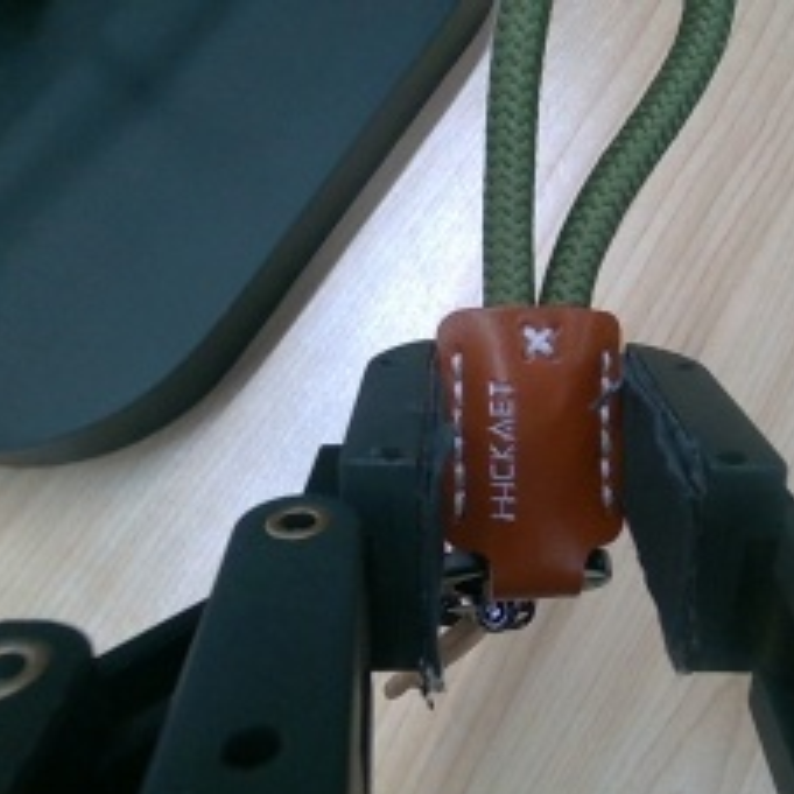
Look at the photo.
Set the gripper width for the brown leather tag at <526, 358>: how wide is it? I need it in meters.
About 0.021 m, judging by the image.
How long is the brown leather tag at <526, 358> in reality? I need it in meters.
About 0.035 m.
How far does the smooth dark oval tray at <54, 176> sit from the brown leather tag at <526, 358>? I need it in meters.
Straight line: 0.240 m.
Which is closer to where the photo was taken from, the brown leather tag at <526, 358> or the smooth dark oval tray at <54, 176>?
The brown leather tag is the nearer one.
